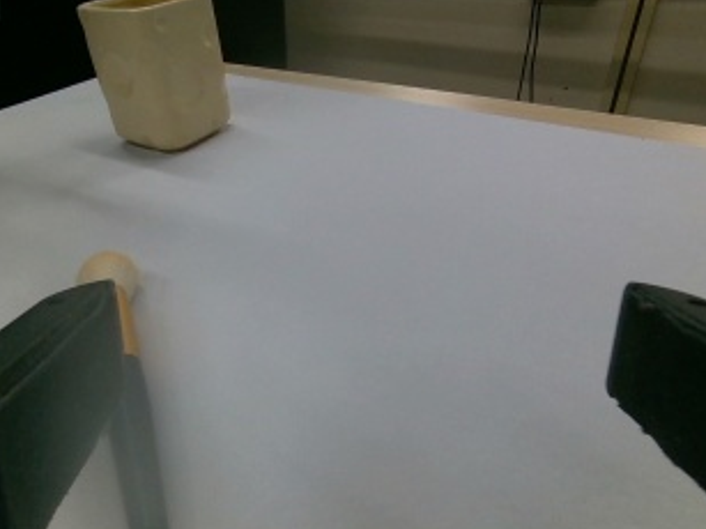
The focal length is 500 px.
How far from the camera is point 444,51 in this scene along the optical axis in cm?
150.2

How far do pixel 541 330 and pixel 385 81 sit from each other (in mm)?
1546

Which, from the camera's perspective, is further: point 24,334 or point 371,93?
point 371,93

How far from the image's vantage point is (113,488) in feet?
0.549

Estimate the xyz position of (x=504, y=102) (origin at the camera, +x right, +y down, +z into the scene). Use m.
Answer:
(0.149, -0.161, 0.505)

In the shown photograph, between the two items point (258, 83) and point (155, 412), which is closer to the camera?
point (155, 412)

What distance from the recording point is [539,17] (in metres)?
1.342

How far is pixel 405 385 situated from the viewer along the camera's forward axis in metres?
0.201

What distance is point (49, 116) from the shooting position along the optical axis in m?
0.490

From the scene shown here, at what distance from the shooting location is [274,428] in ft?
0.610

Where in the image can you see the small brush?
(129,334)

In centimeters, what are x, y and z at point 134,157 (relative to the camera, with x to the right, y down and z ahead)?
(-17.8, -8.7, 39.4)

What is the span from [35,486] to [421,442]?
0.141 meters

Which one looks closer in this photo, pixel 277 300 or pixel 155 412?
pixel 155 412

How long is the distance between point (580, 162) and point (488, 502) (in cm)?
26.5

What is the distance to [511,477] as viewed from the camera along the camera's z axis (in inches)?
6.65

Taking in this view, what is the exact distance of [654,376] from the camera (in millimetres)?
85

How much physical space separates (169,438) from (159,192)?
20.8 centimetres

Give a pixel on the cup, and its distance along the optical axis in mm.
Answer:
(157,67), 354 mm
